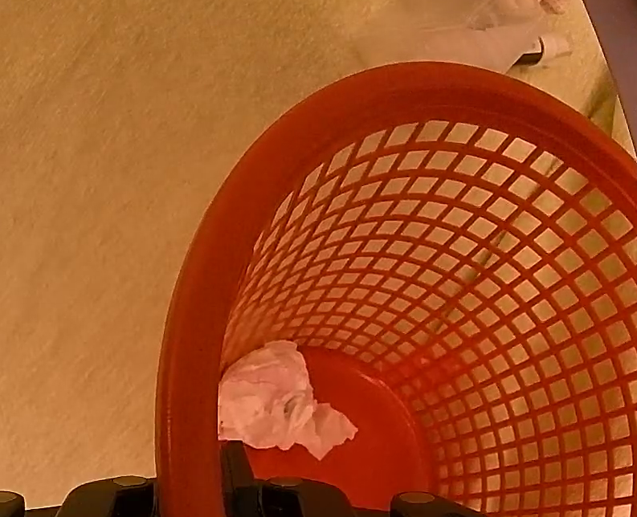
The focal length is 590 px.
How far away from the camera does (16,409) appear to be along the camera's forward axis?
23.7 centimetres

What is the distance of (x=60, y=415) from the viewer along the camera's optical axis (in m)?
0.247

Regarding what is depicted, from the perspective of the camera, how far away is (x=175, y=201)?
10.24 inches

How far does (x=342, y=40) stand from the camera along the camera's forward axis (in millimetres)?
291

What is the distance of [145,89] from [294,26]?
0.267ft

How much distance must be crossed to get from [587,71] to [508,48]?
0.385ft

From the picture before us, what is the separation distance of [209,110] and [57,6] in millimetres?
83

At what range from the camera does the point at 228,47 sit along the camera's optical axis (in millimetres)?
262

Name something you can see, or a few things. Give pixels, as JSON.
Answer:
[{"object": "red mesh plastic basket", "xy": [484, 270]}]

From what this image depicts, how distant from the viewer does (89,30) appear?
23.0 cm

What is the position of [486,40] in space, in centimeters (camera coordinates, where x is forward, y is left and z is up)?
(29.9, -9.4, 11.6)

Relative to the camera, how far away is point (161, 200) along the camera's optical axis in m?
0.257

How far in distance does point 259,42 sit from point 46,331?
0.541ft

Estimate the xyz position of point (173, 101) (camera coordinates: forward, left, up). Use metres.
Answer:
(0.253, 0.063, 0.070)

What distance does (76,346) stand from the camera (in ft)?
0.810
